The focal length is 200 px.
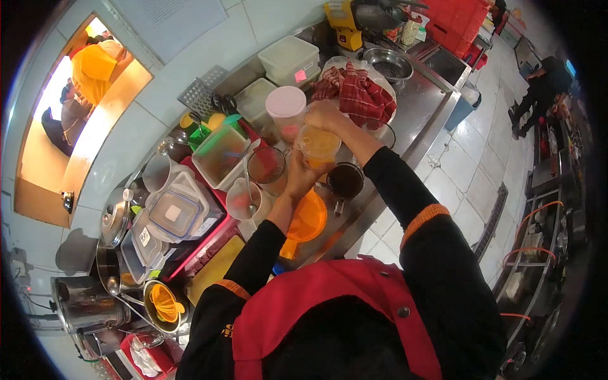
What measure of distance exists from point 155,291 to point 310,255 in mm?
551

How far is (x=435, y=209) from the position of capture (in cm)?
23.2

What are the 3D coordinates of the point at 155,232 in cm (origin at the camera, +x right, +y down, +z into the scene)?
(-34.5, 9.8, 36.4)

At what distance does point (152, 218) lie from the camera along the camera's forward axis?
15.55 inches

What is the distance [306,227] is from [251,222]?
0.149m

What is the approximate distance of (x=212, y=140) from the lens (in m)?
0.475

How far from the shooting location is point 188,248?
0.522 m

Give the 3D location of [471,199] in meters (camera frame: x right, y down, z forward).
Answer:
(1.525, 0.075, 1.230)

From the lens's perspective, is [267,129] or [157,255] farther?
[267,129]

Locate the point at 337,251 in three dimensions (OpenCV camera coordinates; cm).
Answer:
(9.7, 15.6, 48.7)

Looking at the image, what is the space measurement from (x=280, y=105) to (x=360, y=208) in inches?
13.86

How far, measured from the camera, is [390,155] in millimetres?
308

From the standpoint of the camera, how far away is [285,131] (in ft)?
1.812

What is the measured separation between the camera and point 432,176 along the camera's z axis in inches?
52.59

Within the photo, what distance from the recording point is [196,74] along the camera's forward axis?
0.458 metres

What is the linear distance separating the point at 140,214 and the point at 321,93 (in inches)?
24.21

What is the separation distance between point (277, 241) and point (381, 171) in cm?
23.5

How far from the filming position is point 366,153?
323 mm

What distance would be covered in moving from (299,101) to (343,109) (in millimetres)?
125
